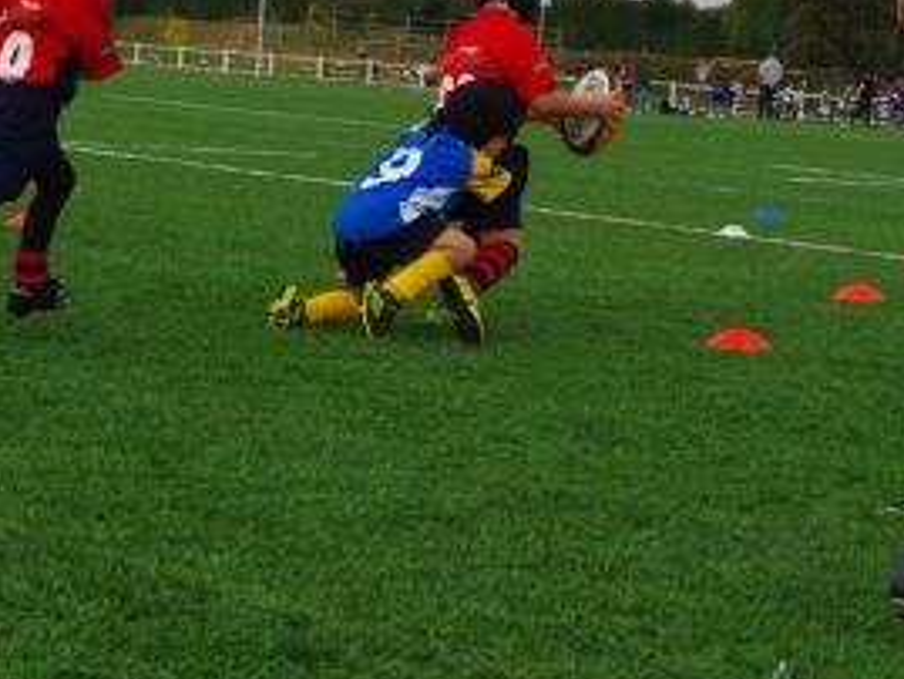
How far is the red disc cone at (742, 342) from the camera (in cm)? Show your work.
Endpoints: (706, 340), (771, 345)
Physical span: about 23.2 cm
Span in the image = sqrt((771 - 706)^2 + (345 - 340)^2) = 65 px
Focal length: about 2290 px
Distance from the camera = focal length * physical span / span in the image = 2290 * 23.2 / 65 = 817.4 cm
